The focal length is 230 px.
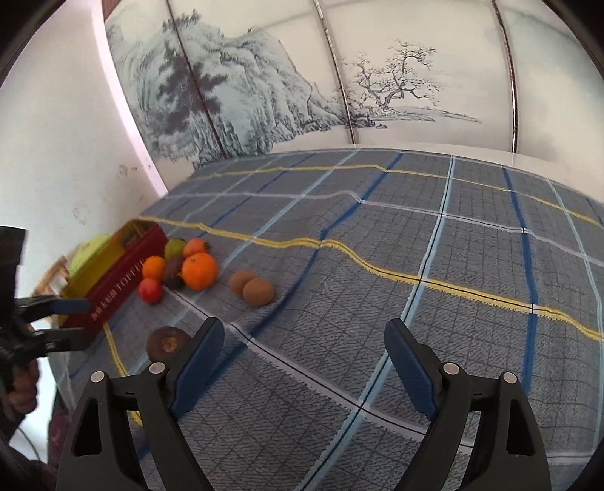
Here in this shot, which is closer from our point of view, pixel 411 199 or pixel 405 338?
pixel 405 338

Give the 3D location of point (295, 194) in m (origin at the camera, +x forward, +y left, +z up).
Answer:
(0.353, 0.011, 0.095)

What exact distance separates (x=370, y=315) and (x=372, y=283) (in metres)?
0.03

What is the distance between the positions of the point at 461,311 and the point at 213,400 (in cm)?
19.1

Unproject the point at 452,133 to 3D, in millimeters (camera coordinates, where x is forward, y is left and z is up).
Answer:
(467, -402, 328)

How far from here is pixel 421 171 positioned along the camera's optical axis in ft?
1.05

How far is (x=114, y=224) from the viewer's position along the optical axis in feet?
2.94

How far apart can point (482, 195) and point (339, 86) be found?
0.52m

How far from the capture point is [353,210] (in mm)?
274

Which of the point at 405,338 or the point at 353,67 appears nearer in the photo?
the point at 405,338

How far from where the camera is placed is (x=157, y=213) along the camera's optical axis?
52.0 centimetres

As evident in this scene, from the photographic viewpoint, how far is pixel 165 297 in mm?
238

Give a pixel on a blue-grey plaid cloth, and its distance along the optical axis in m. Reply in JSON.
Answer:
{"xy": [415, 234], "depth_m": 0.214}

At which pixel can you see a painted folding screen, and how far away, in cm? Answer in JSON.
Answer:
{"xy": [264, 87], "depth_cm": 58.9}

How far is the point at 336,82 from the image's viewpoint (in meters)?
0.52

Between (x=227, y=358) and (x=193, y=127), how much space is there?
3.044ft

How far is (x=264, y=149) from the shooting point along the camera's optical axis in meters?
0.76

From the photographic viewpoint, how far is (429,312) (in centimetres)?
14.8

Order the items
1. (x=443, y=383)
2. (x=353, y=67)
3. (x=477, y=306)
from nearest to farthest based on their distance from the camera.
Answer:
(x=443, y=383) → (x=477, y=306) → (x=353, y=67)
